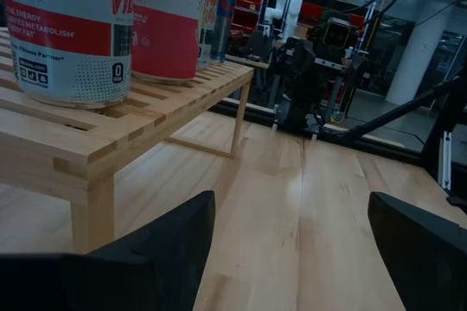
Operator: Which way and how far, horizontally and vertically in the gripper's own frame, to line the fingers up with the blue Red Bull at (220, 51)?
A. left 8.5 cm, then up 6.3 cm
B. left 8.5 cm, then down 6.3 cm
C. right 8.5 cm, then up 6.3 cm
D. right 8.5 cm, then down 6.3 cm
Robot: A
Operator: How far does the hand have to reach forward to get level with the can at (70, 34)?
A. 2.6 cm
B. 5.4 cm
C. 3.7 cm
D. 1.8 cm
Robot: B
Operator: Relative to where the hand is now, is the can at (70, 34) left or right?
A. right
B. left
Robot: B
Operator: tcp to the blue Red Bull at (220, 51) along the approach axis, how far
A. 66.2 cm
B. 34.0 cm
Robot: B
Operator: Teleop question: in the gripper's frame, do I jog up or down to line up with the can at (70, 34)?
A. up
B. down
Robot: A
